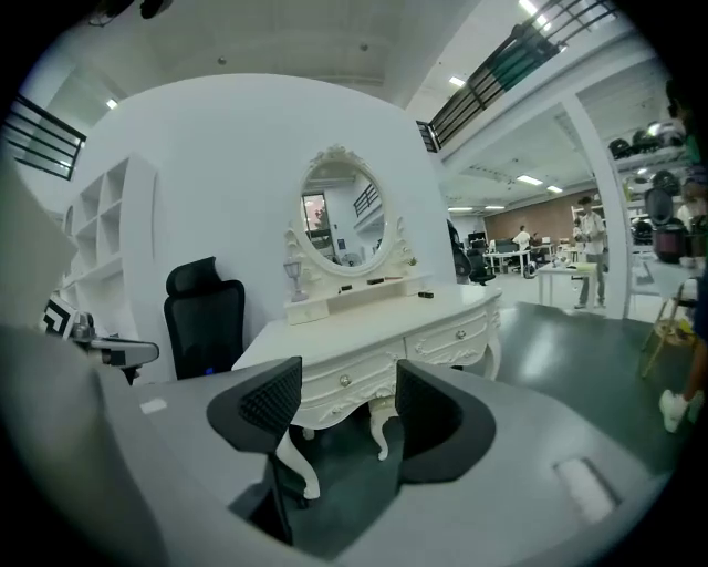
Is the black chair @ (204,321) at less than 56 in from the camera? Return JSON.
Answer: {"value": true}
Estimate the camera's range to the white dressing table @ (355,327). Give it in inches. Return JSON.
Answer: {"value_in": 21}
I'm wondering how far pixel (281,217) is from the white dressing table @ (355,327). Give it in inches. Return JSON.
Answer: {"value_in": 26}
